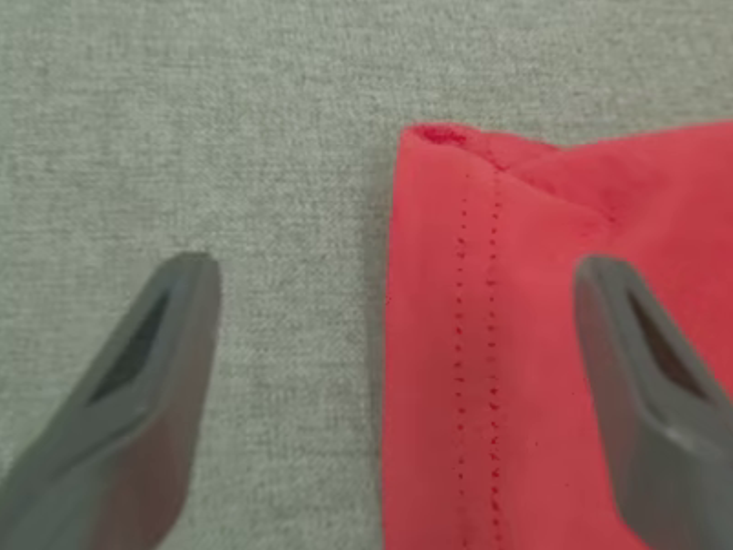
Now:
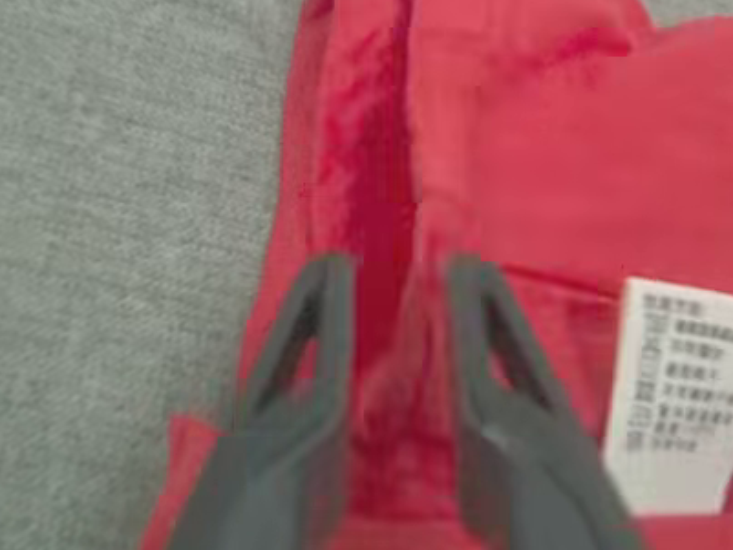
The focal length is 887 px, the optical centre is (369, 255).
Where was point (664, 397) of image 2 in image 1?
out of view
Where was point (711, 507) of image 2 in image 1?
out of view
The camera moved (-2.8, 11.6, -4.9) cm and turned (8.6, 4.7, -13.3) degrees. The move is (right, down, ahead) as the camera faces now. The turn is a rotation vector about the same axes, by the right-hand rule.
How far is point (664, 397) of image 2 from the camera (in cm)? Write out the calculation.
Same point in image 1: out of view, so can't triangulate
Depth by eye: about 12.0 cm
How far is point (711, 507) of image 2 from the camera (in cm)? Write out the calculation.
Same point in image 1: out of view, so can't triangulate
Depth by eye: about 12.9 cm
